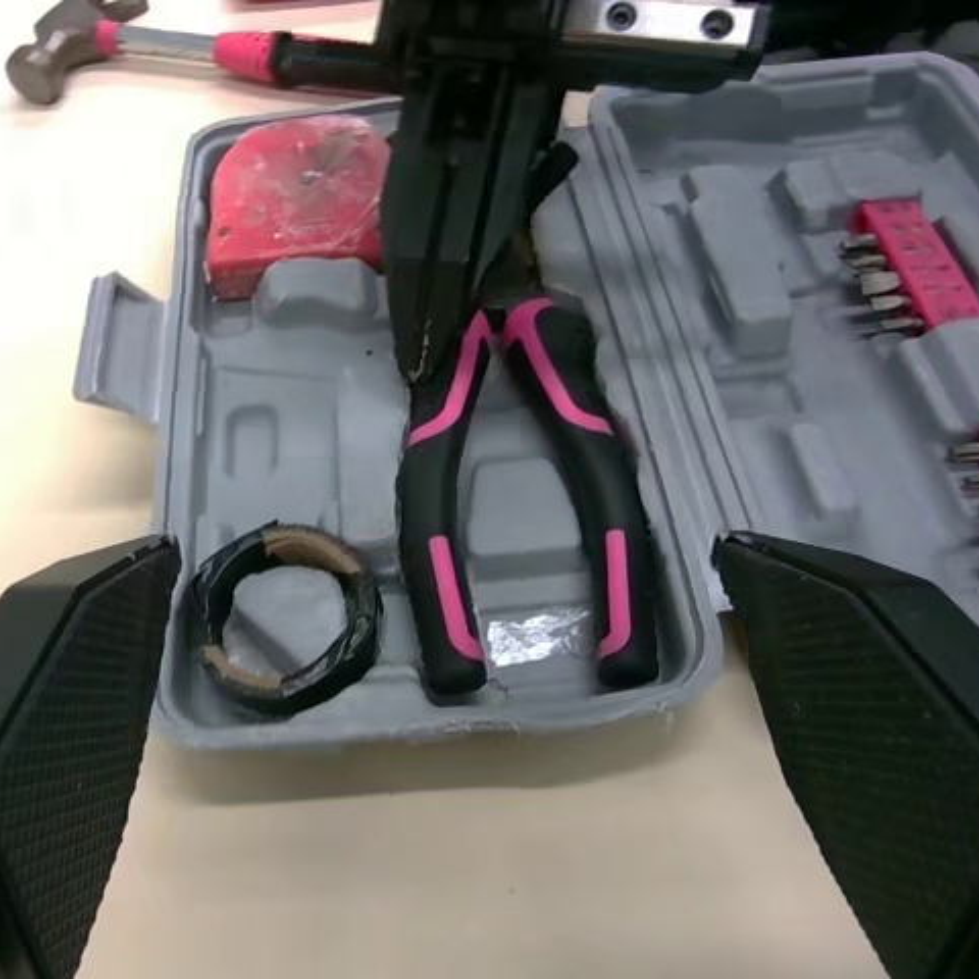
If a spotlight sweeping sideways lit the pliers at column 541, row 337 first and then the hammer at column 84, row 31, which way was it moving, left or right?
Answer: Left.
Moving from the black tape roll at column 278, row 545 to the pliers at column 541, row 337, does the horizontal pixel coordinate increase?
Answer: Yes.
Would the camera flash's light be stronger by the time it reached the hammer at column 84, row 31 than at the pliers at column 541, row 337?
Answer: No.
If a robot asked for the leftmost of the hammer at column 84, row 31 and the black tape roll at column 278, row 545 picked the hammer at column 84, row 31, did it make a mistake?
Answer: No.
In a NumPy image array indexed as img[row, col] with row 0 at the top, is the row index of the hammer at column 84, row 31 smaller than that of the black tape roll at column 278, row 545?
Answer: Yes.
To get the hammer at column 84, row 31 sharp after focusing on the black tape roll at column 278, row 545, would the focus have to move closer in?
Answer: No.
